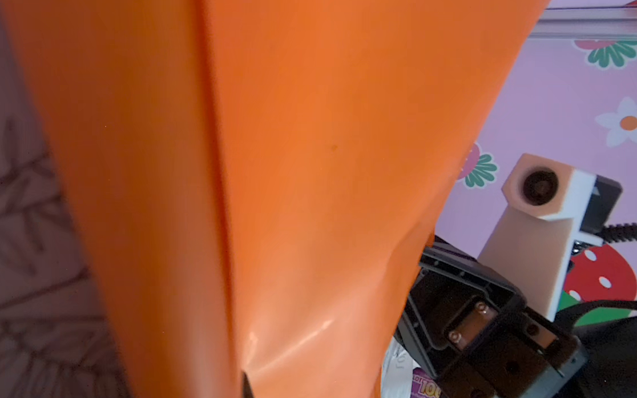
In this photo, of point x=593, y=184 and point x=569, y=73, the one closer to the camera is point x=593, y=184.
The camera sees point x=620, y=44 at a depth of 0.615 m.
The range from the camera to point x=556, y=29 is 0.617 m.
